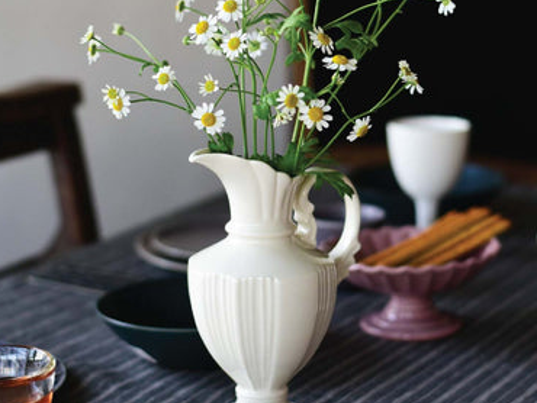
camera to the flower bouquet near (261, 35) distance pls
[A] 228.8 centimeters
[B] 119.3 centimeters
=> [B] 119.3 centimeters
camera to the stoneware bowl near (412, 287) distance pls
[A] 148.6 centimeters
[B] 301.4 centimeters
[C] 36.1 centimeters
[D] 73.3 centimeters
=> [A] 148.6 centimeters
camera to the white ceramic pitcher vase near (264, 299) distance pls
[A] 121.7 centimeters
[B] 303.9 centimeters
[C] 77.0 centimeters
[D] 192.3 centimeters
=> [A] 121.7 centimeters
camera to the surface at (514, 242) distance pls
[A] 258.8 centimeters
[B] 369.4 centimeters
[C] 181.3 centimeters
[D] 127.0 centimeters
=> [C] 181.3 centimeters
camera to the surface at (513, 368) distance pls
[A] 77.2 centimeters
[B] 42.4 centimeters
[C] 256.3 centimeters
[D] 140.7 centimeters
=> [D] 140.7 centimeters
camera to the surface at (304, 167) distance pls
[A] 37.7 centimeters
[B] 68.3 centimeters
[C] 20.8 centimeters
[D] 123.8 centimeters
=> [D] 123.8 centimeters
